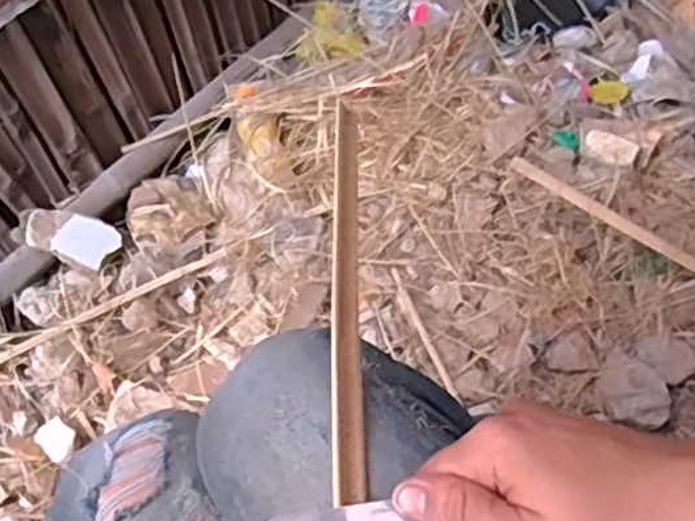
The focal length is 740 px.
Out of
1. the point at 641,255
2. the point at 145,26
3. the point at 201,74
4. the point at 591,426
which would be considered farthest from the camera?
the point at 201,74

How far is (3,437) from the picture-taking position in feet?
2.777

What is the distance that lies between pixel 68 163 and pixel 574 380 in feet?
2.318

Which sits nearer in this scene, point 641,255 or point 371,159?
point 641,255

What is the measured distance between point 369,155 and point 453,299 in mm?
249

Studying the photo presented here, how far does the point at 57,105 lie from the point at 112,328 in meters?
0.295

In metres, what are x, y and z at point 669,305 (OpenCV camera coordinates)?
(0.389, 0.055, 0.892)

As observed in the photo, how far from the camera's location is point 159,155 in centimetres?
106.7

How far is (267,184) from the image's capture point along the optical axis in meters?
0.992

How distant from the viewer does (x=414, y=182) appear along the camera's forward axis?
102.0cm

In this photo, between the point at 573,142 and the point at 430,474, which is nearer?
the point at 430,474

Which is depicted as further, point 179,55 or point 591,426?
point 179,55

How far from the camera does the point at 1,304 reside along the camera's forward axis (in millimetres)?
927

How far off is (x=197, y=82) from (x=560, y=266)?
0.613m

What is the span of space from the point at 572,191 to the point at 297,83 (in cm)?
42.3

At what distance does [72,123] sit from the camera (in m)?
0.973

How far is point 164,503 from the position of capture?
40.4 centimetres

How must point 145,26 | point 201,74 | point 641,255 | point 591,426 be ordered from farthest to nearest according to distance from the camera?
1. point 201,74
2. point 145,26
3. point 641,255
4. point 591,426

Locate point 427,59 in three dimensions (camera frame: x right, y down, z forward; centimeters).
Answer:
(11.6, -29.1, 107.3)

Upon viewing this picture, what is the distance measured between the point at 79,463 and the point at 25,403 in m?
0.511

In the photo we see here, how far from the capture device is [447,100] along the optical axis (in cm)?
107.0

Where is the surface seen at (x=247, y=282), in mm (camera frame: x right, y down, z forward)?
(-133, 29, 978)

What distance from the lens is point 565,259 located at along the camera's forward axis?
91.4 cm
